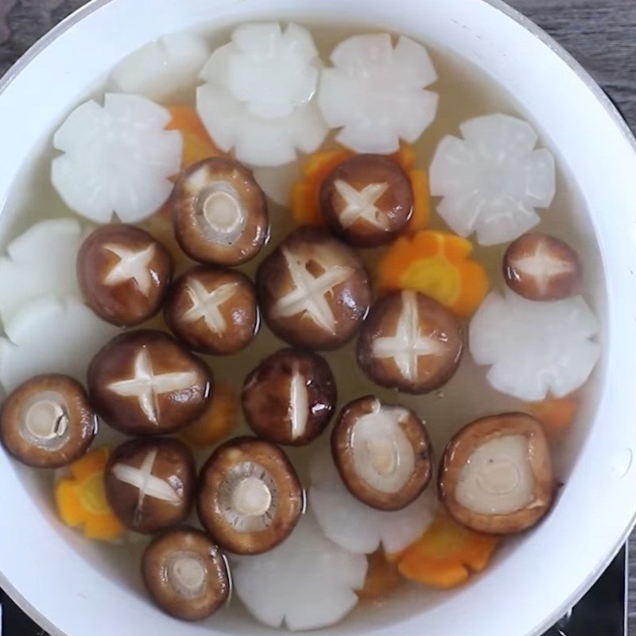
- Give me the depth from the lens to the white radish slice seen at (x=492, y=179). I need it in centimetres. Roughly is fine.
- 46 cm
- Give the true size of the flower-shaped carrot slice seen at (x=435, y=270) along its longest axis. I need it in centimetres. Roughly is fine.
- 4 cm
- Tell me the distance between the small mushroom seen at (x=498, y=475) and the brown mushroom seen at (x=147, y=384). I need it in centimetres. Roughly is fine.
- 13 cm
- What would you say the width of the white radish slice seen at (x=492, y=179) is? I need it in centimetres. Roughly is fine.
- 5 cm
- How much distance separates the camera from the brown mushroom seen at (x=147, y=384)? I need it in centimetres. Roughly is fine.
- 43 cm
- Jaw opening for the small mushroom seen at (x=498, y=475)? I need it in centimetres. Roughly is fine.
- 4 cm
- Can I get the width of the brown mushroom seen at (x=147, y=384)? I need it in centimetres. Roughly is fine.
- 4 cm
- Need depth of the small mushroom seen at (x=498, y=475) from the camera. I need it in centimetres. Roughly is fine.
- 43 cm
